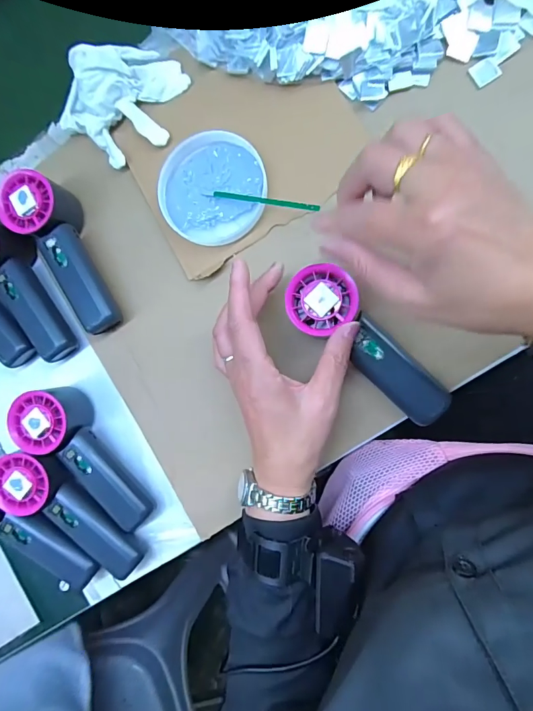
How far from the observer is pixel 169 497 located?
393 mm

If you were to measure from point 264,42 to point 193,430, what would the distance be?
36.0cm

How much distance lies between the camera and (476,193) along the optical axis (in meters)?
0.21

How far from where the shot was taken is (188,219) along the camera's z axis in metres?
0.38

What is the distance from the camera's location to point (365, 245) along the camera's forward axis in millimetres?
240

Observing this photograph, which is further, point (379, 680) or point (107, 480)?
point (107, 480)

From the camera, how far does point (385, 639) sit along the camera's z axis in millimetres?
196

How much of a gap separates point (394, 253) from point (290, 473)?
0.555 ft

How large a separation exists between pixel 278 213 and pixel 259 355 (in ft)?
0.52

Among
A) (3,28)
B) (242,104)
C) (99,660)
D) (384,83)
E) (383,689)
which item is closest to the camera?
(383,689)

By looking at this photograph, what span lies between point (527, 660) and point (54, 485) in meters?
0.36

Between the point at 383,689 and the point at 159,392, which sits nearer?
the point at 383,689

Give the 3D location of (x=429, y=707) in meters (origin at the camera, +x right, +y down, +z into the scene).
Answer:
(0.067, 0.146, 0.166)

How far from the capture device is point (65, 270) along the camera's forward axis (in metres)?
0.38

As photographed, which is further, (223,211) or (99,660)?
(99,660)

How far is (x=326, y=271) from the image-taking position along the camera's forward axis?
12.63 inches

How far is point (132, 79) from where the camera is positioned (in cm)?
38.3

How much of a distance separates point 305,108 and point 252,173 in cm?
8.1

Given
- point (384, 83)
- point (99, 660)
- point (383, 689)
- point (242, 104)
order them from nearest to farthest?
point (383, 689)
point (384, 83)
point (242, 104)
point (99, 660)

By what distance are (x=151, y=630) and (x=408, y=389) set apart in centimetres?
77.9

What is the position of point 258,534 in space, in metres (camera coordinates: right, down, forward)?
(-0.006, 0.137, 0.308)

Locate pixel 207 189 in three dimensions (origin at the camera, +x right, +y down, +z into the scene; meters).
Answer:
(-0.056, -0.158, 0.384)

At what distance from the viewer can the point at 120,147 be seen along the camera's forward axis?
401 mm
